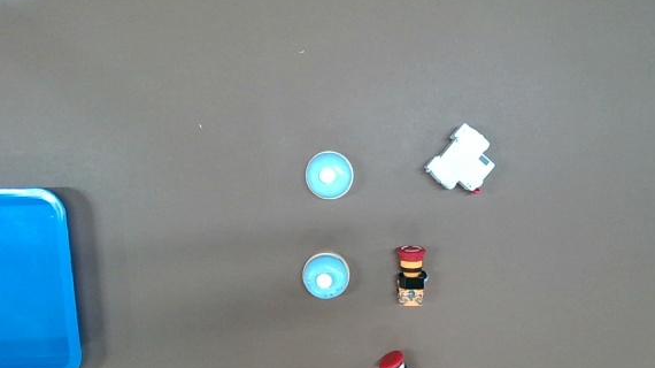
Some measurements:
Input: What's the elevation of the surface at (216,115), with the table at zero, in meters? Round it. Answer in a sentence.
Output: Its height is 0.00 metres.
